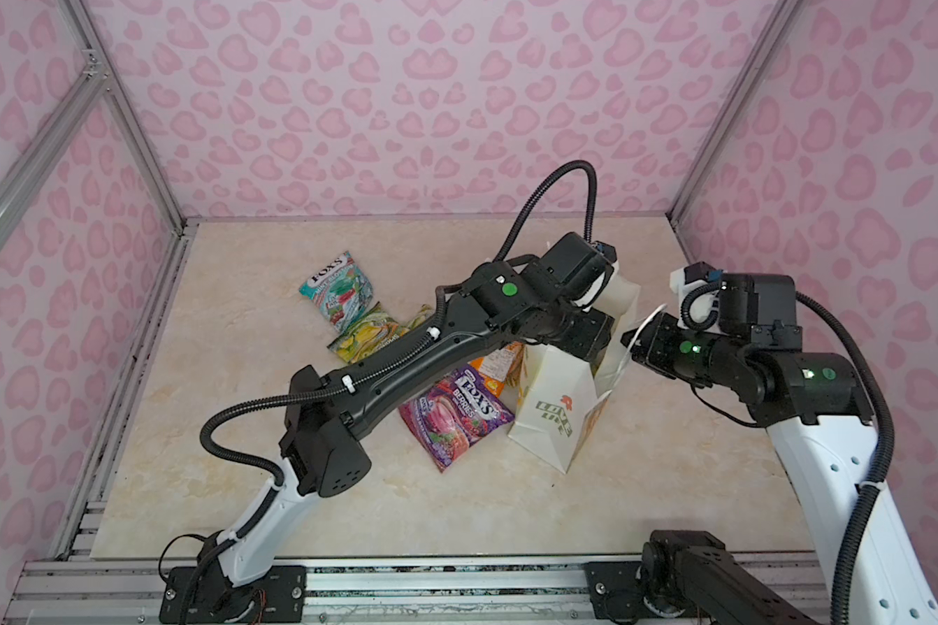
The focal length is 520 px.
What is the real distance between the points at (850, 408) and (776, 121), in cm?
70.1
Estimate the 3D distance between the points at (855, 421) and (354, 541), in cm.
64.8
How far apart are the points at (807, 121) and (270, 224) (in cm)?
106.2
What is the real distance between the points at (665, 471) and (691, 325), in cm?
38.5
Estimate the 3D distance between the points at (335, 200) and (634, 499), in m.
0.840
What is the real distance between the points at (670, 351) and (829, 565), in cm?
24.5
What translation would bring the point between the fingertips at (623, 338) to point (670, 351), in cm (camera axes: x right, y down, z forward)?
1.0, 0.0, -10.8
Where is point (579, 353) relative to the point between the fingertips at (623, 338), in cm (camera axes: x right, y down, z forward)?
-8.5, 0.9, -7.0
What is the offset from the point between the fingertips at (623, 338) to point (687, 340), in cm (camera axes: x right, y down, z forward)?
2.2, -1.5, -12.1
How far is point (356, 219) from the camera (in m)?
1.246
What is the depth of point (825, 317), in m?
0.581
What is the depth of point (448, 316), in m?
0.537
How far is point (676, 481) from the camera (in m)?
0.853
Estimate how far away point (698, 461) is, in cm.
87.4
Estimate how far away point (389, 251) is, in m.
1.175
